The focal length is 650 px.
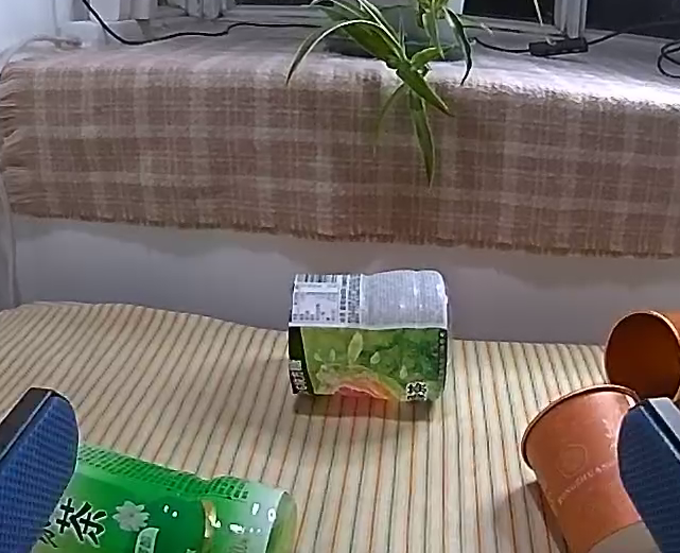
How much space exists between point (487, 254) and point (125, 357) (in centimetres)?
29.6

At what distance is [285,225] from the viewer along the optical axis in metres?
0.53

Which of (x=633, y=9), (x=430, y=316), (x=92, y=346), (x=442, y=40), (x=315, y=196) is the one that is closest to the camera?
(x=430, y=316)

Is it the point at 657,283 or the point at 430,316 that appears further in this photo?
the point at 657,283

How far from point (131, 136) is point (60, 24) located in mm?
248

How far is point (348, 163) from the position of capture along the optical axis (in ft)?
1.65

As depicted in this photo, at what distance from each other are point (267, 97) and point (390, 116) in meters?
0.10

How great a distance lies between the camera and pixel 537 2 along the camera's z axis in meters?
1.15

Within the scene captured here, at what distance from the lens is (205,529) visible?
247 millimetres

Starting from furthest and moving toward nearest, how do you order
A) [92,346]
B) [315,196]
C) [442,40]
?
[315,196] > [92,346] > [442,40]

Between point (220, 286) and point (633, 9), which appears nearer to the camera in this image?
point (220, 286)

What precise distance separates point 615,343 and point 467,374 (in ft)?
0.36

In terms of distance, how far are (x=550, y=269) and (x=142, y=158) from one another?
35.0 cm

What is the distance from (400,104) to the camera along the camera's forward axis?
48.1 cm

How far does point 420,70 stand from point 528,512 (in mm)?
285

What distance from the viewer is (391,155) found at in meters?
0.50

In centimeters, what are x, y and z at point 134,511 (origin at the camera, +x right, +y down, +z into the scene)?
(-8.6, 10.0, 25.4)

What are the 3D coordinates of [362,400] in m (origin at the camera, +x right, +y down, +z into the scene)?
(0.015, 0.083, 0.433)

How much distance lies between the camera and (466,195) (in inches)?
20.00

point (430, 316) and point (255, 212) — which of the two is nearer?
point (430, 316)

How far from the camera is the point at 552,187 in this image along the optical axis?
497 mm

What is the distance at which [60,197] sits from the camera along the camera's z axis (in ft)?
1.76

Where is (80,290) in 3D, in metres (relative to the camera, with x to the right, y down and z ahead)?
(-0.241, 0.016, 0.574)
